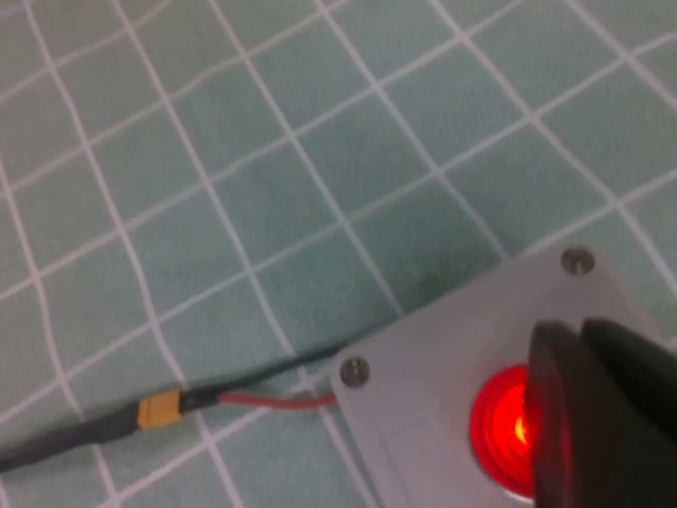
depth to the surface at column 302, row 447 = 21.3 centimeters
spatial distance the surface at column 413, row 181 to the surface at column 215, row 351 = 9.6 centimeters
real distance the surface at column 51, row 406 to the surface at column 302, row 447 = 9.8 centimeters
